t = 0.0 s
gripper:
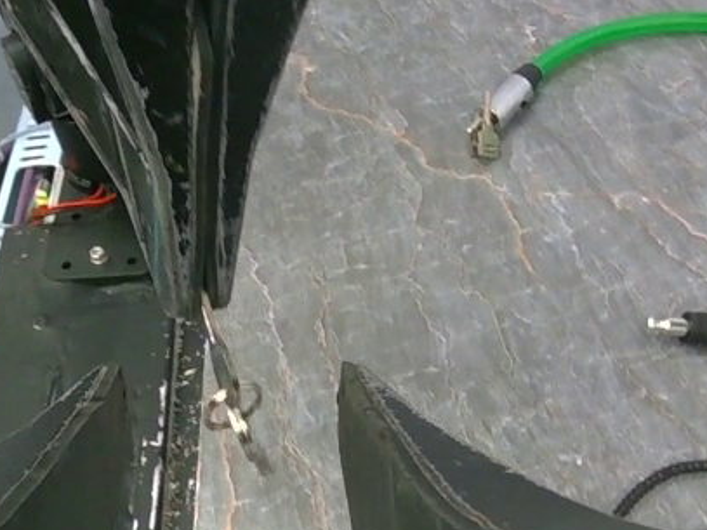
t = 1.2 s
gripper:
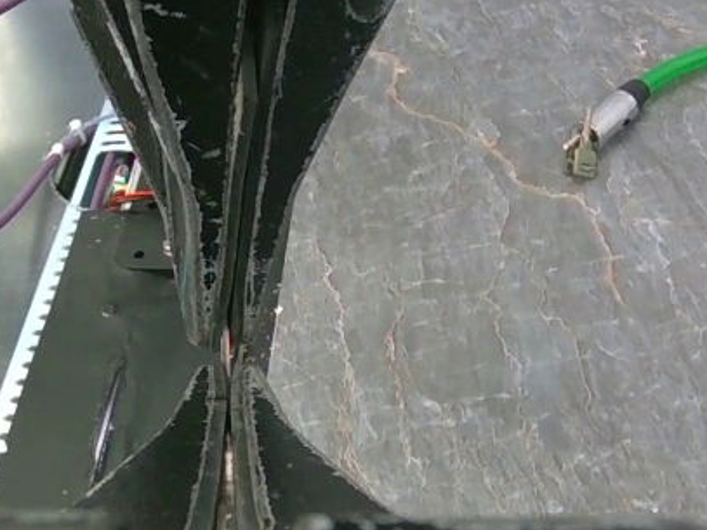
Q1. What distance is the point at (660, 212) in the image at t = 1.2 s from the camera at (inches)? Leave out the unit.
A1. 18.1

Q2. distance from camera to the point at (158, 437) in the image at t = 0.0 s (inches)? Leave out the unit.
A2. 14.6

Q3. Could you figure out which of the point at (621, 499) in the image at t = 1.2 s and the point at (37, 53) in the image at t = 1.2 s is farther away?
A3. point at (37, 53) in the image at t = 1.2 s

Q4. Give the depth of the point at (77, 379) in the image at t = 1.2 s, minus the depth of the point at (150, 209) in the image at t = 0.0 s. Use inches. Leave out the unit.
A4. 9.5

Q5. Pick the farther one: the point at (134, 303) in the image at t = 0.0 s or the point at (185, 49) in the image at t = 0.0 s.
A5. point at (134, 303) in the image at t = 0.0 s

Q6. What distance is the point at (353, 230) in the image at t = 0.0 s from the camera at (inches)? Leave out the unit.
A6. 18.0

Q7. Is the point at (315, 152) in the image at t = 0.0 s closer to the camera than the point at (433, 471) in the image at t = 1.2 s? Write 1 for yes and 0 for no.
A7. 0

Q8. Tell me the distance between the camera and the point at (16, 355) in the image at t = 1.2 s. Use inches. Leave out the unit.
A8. 15.8

